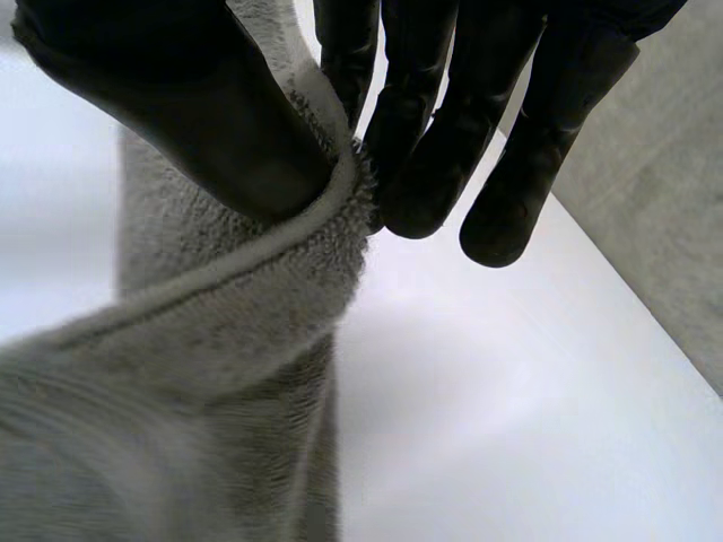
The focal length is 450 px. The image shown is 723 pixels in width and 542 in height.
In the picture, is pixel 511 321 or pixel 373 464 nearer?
pixel 373 464

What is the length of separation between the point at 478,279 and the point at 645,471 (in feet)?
0.787

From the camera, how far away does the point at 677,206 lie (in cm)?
57.7

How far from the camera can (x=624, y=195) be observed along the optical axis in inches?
24.69

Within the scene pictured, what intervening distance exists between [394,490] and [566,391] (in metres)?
0.240

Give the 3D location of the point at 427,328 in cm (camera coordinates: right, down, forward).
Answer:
(6.4, 5.5, 40.7)

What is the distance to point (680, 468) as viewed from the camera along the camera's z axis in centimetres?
44.1

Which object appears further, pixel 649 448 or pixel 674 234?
pixel 674 234

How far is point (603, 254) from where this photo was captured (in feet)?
2.152

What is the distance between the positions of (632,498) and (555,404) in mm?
96

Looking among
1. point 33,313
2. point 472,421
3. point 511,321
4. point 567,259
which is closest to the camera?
point 33,313

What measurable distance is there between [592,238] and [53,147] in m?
0.676

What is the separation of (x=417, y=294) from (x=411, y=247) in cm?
6.2

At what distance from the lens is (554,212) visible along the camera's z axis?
66.9cm

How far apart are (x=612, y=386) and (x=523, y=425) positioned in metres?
0.161

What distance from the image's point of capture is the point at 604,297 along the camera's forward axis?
58.4 centimetres

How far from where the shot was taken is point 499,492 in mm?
329

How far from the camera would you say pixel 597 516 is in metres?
0.359

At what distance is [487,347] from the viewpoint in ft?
1.406

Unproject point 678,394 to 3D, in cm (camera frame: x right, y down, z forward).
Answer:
(38.1, 15.2, 52.4)

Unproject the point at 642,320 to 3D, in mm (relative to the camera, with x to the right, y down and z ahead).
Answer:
(382, 71, 592)

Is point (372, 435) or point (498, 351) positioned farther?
point (498, 351)

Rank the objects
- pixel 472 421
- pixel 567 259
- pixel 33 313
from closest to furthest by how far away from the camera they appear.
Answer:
pixel 33 313
pixel 472 421
pixel 567 259
